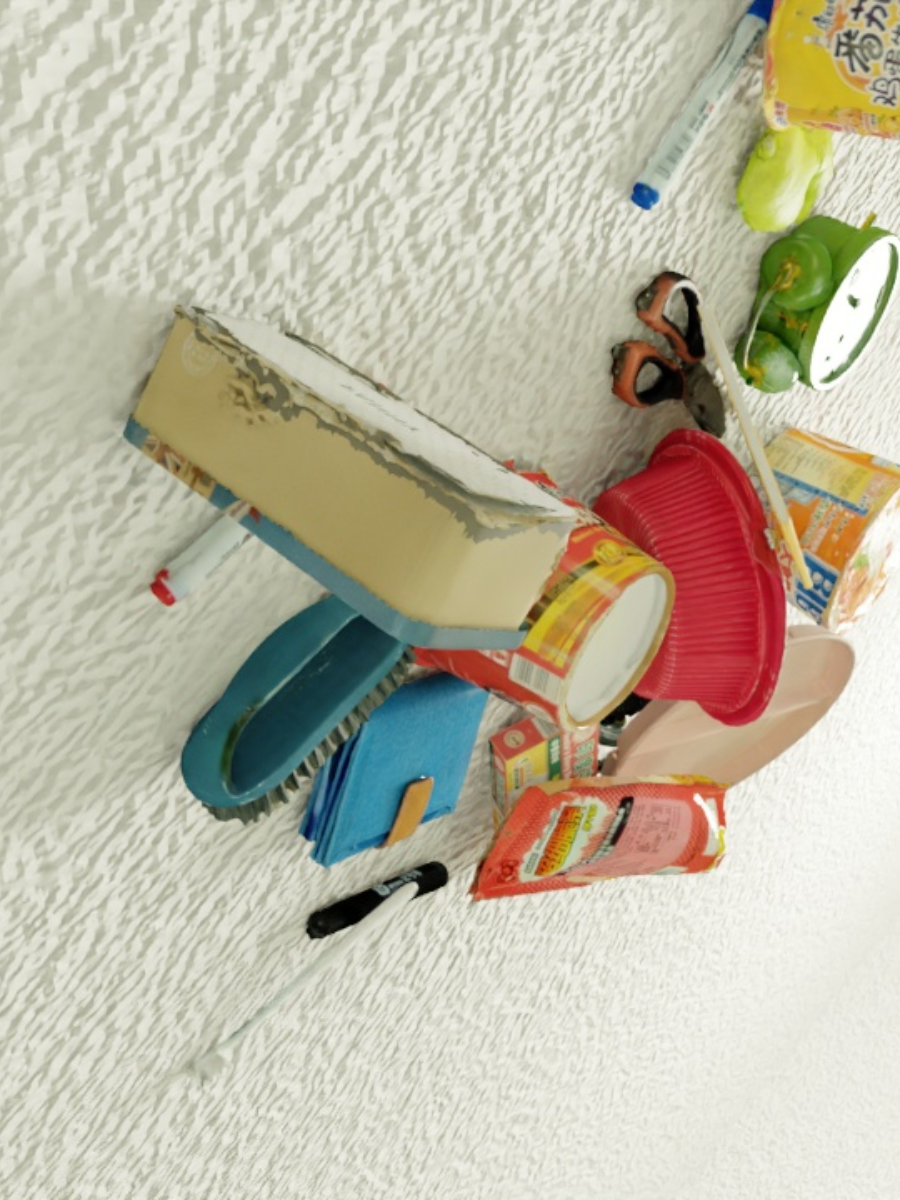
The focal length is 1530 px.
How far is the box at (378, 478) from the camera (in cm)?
58.5
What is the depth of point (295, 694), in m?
0.72
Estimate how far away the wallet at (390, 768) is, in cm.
90.9
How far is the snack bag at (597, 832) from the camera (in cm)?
111.1
